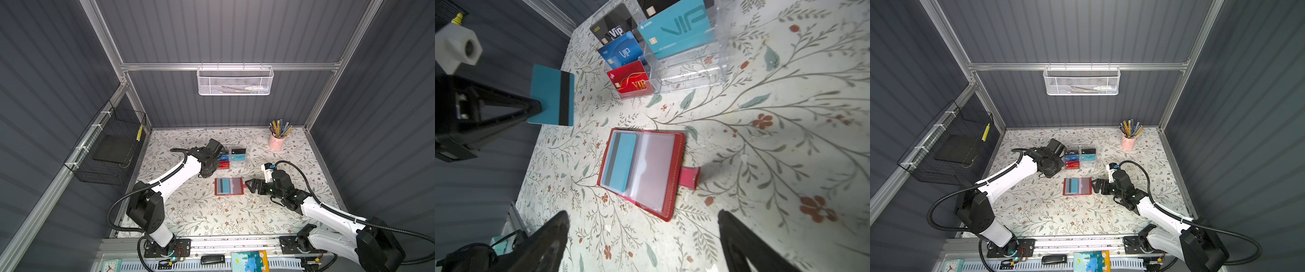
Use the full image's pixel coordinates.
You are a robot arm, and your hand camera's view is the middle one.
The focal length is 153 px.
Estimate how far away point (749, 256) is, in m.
0.068
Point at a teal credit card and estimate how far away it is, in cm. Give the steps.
Location: (547, 94)
Edge pixels: (550, 124), (555, 68)
Size in the image = sqrt((555 - 550)**2 + (124 - 68)**2) = 56 px
Real size ~ 8.4 cm
Depth = focal length * real size / size in the image = 153 * 8.4 / 56 = 22.9 cm
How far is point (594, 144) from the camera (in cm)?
33.8
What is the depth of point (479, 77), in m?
0.510
